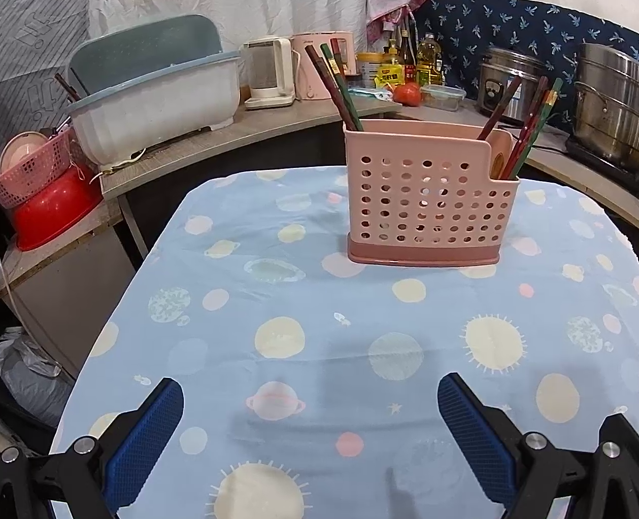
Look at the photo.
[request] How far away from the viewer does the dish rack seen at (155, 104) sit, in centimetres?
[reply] 53.0 cm
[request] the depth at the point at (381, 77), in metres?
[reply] 0.998 m
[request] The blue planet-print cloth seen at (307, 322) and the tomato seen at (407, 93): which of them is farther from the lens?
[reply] the tomato
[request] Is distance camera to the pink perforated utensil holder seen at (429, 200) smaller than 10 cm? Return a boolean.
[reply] false
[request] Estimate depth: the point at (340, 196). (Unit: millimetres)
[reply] 450 mm
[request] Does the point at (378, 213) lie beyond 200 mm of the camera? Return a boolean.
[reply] true
